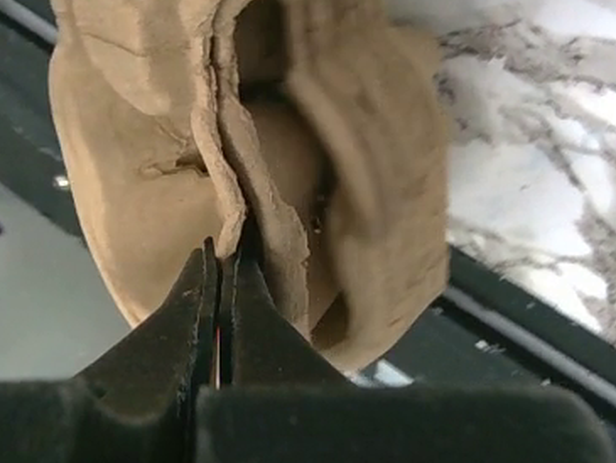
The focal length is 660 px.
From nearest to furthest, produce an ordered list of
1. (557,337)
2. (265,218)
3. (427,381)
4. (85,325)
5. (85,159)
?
1. (265,218)
2. (85,159)
3. (557,337)
4. (427,381)
5. (85,325)

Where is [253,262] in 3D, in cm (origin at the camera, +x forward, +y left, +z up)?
(13.1, 1.1, -0.6)

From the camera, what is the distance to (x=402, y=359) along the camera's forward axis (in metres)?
0.302

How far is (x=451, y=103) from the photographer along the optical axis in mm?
214

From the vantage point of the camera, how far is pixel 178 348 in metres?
0.088

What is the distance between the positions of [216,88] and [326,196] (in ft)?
0.162

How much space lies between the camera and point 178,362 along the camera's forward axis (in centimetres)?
8.3

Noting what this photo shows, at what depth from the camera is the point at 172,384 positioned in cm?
7.5

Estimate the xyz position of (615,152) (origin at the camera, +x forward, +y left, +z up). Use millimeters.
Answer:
(196, -88, 23)

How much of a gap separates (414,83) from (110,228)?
4.25 inches

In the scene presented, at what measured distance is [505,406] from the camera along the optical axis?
35 mm

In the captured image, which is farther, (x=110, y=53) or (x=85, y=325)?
(x=85, y=325)

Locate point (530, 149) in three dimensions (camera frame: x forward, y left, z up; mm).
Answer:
(209, -69, 26)

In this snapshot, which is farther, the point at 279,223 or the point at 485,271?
the point at 485,271

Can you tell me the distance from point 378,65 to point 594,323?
0.424 feet

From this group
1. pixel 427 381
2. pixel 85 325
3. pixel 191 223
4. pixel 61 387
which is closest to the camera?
pixel 61 387

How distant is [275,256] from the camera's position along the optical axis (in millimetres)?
135

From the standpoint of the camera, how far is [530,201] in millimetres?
220

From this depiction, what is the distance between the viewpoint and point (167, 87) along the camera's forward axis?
141 millimetres

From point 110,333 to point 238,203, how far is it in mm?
349

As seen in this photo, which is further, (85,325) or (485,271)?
(85,325)

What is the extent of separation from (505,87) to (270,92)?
82 millimetres

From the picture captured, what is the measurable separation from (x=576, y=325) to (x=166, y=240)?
0.476 feet
